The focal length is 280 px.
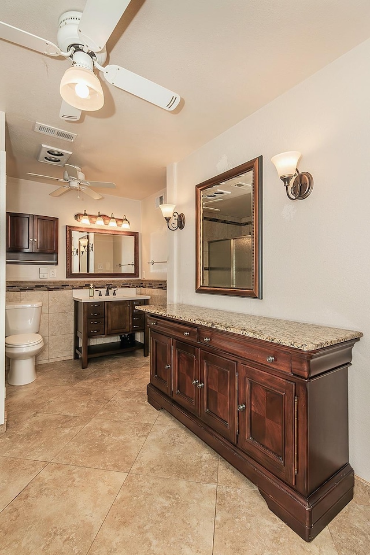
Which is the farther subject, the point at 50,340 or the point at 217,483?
the point at 50,340

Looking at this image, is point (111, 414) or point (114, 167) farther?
point (114, 167)

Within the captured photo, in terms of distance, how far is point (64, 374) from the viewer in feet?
11.4

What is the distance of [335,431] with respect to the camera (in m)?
1.51

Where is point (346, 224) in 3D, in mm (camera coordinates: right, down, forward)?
(965, -316, 1650)

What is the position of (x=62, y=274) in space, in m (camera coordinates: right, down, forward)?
(-1.83, -0.04, 4.12)

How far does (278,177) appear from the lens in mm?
2053

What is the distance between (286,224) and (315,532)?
5.70 ft

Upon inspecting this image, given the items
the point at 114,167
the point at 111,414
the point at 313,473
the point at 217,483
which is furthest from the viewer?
the point at 114,167

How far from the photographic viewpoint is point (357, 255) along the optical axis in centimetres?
160

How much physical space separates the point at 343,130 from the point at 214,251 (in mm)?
1356

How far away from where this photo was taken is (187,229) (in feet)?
9.98

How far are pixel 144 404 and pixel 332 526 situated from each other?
5.57 feet

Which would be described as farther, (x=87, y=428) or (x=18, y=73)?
(x=87, y=428)

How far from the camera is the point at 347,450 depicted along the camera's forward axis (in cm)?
161

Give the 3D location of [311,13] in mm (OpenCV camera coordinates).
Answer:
(640, -1340, 1399)

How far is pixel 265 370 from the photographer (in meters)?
1.53

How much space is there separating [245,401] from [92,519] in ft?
3.26

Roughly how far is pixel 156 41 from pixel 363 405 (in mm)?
2390

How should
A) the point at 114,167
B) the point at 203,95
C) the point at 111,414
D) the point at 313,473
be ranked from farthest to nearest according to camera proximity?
the point at 114,167 > the point at 111,414 > the point at 203,95 > the point at 313,473

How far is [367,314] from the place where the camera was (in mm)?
1562

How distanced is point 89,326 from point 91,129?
245 cm

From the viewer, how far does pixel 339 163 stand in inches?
66.3
